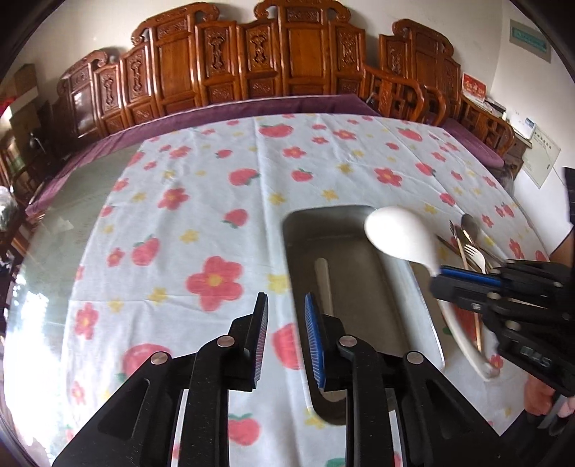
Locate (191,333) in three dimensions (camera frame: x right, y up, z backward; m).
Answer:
(-0.103, -0.096, -0.207)

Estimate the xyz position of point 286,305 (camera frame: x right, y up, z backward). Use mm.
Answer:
(-1, -65, -229)

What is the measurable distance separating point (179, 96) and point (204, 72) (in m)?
0.19

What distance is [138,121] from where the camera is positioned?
36.53 inches

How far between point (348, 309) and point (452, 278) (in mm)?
125

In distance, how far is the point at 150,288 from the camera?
0.24 m

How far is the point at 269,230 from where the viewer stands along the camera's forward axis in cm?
29.0

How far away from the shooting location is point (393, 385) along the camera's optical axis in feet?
0.21

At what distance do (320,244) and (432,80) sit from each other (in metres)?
1.55

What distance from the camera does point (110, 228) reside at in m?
0.30

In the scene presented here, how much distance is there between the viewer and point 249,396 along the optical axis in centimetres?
17.1

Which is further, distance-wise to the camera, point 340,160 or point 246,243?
point 340,160

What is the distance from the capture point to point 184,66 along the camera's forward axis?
79.5 centimetres

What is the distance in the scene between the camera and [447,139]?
1.735 feet

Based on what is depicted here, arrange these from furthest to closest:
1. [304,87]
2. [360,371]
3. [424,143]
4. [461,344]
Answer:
[304,87], [424,143], [461,344], [360,371]

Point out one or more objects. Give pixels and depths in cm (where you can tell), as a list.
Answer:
- flowered cloth (201, 200): 32.8 cm
- metal tray (424, 308): 16.7 cm
- white ladle (467, 345)

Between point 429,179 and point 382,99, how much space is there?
0.74 metres

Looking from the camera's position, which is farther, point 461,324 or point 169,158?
point 169,158
